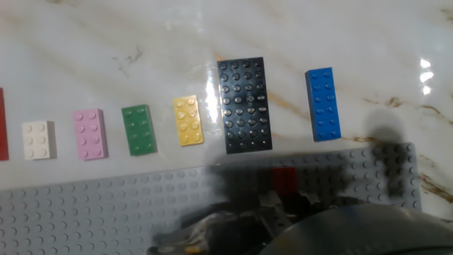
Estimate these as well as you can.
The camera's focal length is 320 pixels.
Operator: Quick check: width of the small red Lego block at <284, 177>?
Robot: 1.7 centimetres or so.
